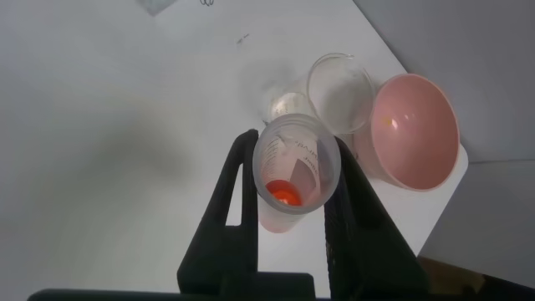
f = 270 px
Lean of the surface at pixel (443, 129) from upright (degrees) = 20
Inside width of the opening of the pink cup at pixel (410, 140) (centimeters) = 14.3
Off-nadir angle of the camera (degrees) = 22
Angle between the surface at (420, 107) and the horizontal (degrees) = 63
